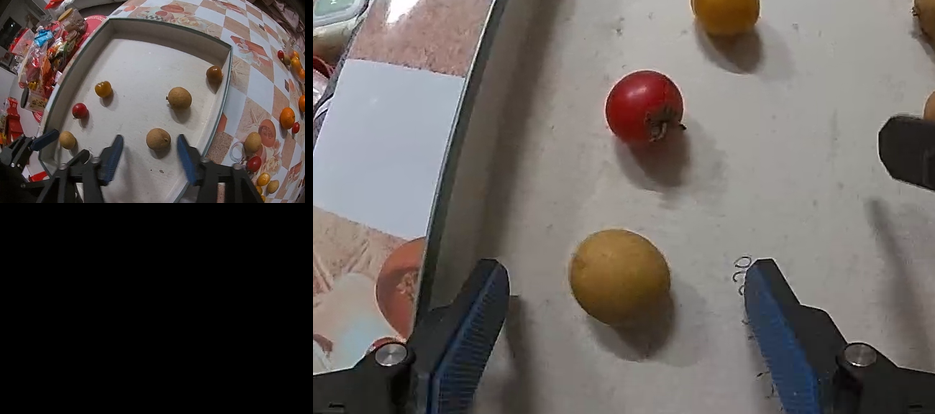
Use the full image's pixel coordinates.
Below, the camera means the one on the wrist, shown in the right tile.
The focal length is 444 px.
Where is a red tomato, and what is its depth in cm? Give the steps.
Position in the image: (645, 107)
Opposite edges: (606, 117), (681, 98)
Apparent span = sqrt((681 - 606)^2 + (117 - 98)^2) = 77 px
Physical span: about 2.3 cm
Depth = focal length * physical span / apparent span = 444 * 2.3 / 77 = 13.3 cm
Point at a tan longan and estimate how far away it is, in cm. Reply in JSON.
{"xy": [620, 277], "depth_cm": 10.6}
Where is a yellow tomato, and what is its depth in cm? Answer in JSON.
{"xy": [724, 3], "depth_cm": 13.4}
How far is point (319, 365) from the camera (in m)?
0.12
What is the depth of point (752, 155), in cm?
13.9
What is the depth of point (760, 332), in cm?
10.2
